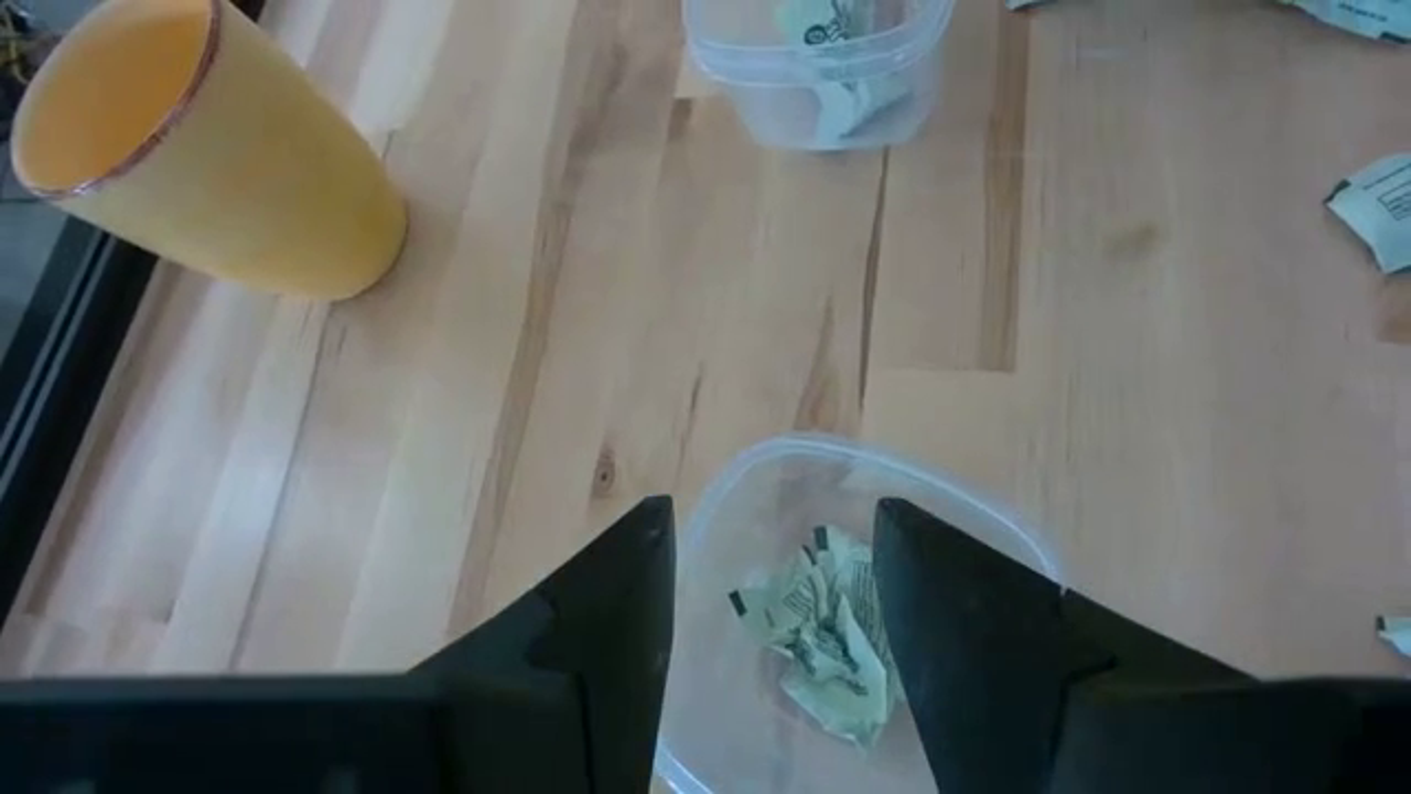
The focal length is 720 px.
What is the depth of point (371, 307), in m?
0.300
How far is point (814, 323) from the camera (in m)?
0.236
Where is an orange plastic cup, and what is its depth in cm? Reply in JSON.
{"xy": [184, 142], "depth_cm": 21.2}
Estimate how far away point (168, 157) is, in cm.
21.2
